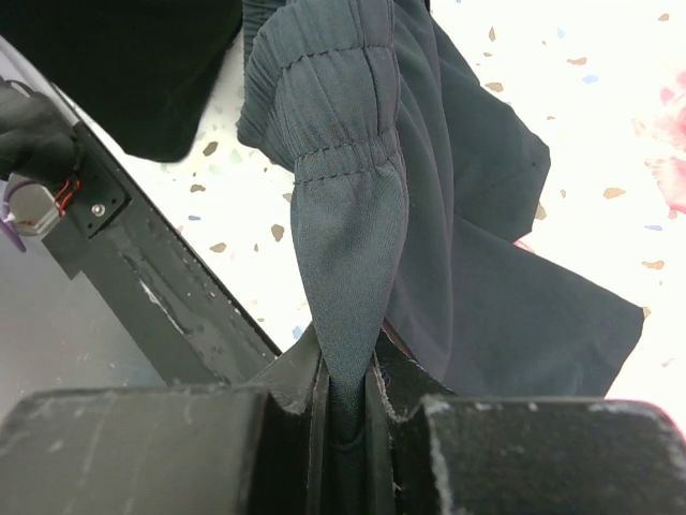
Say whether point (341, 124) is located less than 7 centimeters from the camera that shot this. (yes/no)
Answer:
no
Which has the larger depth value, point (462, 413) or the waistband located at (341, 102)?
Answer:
the waistband located at (341, 102)
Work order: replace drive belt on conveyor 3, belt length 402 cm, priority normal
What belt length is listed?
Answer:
402 cm
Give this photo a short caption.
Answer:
Gripper holding a dark grey garment
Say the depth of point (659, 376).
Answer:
approx. 35.3 centimeters
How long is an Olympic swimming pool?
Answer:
An Olympic swimming pool is 50 metres long.
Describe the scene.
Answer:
A gripper is pinching a dark grey garment by its gathered, elastic-looking part, and the fabric hangs down over a pale surface speckled with brown and blue flecks. Another piece of black fabric is at the top left, near a dark bar with a small mounted device. Part of a pink pattern shows at the right edge.
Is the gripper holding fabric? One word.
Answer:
Yes
